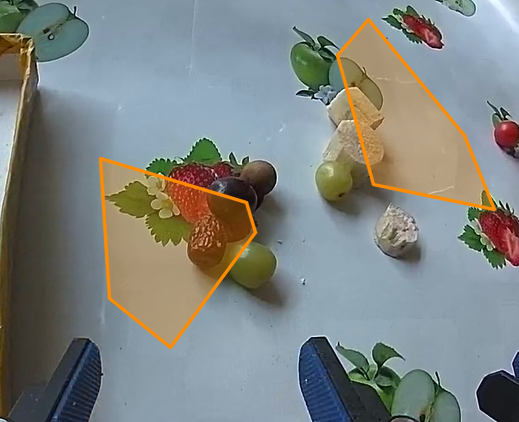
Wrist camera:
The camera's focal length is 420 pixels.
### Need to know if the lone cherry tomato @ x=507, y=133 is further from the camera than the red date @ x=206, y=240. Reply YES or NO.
YES

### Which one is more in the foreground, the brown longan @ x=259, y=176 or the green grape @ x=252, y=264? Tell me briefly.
The green grape is nearer.

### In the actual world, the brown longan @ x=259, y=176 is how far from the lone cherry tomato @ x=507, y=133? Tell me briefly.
roughly 30.7 cm

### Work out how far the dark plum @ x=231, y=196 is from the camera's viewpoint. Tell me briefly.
The dark plum @ x=231, y=196 sits about 22.9 cm away.

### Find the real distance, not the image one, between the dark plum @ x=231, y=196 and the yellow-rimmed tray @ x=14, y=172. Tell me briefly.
It's about 11.6 cm.

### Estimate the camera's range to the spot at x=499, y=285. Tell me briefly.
Close to 28.7 cm.

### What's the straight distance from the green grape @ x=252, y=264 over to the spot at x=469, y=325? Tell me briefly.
Around 16.8 cm.

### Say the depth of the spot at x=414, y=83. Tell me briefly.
I'd say 38.6 cm.

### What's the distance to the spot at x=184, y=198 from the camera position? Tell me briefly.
24.2 cm.

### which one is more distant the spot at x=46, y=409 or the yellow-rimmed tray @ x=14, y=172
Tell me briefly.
The yellow-rimmed tray @ x=14, y=172 is the more distant one.

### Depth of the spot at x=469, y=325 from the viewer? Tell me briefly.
The spot at x=469, y=325 sits about 25.9 cm away.

